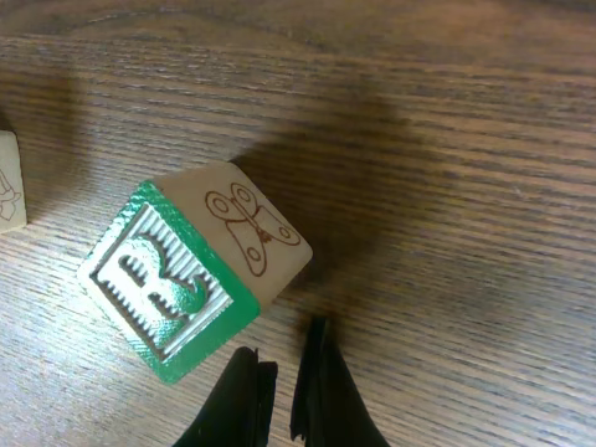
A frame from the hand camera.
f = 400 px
the block at (198, 255), width
Report lengths in cm.

4.0 cm

